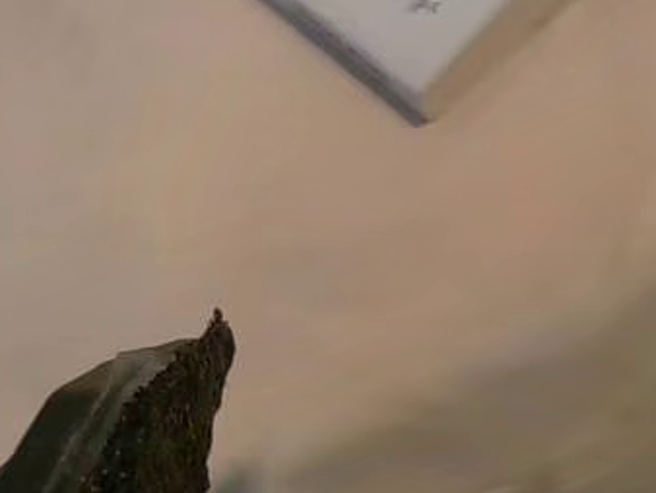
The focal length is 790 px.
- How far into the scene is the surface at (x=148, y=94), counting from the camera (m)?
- 0.214 m
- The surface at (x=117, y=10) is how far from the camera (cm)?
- 23.2 cm
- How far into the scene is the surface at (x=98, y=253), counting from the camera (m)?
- 0.193 m
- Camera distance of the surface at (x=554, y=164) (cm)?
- 17.2 cm
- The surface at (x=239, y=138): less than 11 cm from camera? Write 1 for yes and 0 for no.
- 0
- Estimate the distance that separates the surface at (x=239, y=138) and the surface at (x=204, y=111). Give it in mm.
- 14 mm
